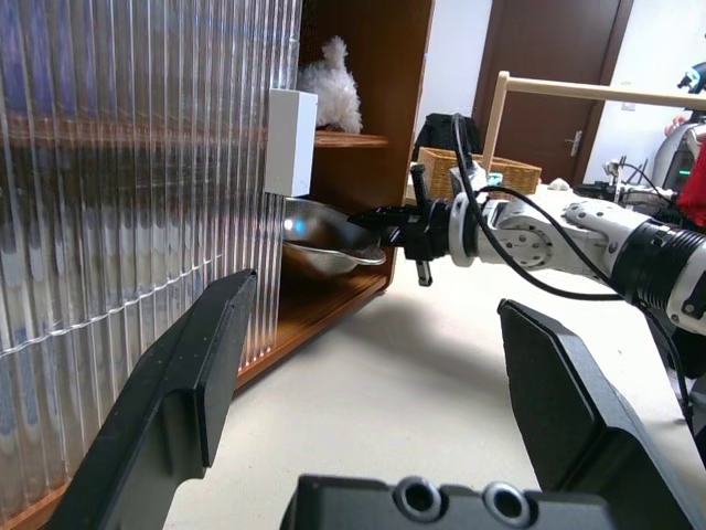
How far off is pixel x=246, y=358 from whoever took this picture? about 0.297 m
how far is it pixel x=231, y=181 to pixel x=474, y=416 about 0.231 m
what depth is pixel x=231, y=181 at about 0.239 m
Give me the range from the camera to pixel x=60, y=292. about 0.167 m
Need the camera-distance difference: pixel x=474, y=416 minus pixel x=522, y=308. about 0.212 m
